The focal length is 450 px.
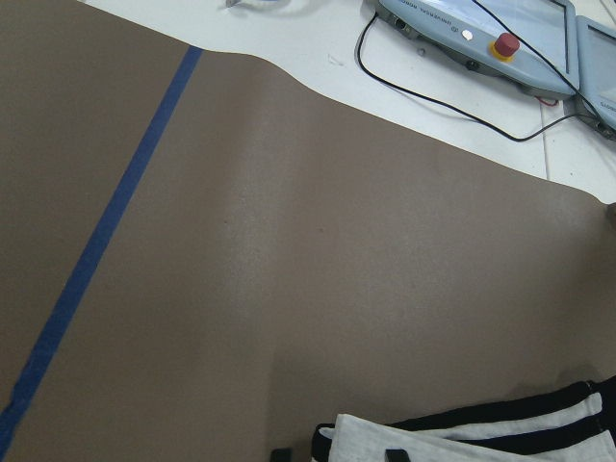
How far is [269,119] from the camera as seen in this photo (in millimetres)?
322

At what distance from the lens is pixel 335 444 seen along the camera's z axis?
21.6 cm

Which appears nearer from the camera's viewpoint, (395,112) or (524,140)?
(395,112)

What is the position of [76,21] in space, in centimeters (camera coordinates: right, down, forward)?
(-16.1, -14.7, 31.0)

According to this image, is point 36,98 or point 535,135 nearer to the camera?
point 36,98

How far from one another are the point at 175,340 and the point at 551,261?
27.8 cm

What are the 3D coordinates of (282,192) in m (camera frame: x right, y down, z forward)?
(-0.017, -0.027, 0.297)

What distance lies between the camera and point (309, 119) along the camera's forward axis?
0.333 m

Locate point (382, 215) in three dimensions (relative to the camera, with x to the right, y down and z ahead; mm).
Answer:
(52, -13, 313)

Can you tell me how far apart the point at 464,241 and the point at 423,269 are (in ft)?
0.150

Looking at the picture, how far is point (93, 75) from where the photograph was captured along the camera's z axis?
0.294 m

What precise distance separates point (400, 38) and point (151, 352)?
0.515 meters

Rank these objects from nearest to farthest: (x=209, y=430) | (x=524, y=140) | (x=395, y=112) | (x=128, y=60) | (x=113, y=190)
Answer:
(x=209, y=430), (x=113, y=190), (x=128, y=60), (x=395, y=112), (x=524, y=140)

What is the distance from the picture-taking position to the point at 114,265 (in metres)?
0.243

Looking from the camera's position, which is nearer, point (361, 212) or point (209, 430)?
point (209, 430)

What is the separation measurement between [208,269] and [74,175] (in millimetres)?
95

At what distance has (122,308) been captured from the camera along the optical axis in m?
0.235

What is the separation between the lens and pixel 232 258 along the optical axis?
0.266 metres

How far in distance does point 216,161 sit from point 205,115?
38mm

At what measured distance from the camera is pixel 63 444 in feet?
0.660

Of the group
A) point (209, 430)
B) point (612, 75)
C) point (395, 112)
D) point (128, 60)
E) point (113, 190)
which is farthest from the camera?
point (612, 75)

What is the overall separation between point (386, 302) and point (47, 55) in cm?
27.2

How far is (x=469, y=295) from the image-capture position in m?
0.304
